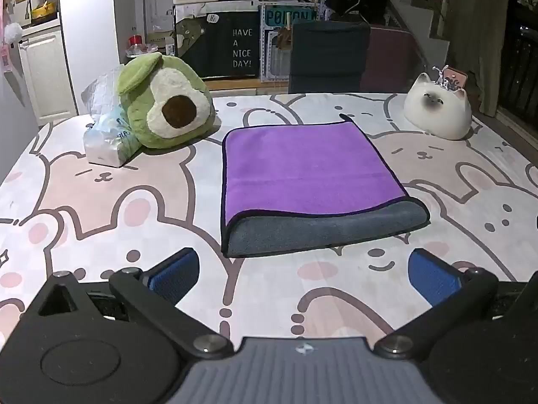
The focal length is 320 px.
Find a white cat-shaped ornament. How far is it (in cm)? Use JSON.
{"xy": [440, 111], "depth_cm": 65.5}
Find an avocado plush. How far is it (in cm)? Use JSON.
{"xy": [166, 101], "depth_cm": 53.0}
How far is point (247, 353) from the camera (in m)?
0.058
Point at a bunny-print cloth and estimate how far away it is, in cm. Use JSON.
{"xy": [62, 211], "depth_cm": 40.6}
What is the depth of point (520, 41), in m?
2.333
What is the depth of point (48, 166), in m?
0.491
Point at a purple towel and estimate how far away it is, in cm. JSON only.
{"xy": [300, 188], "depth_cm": 49.6}
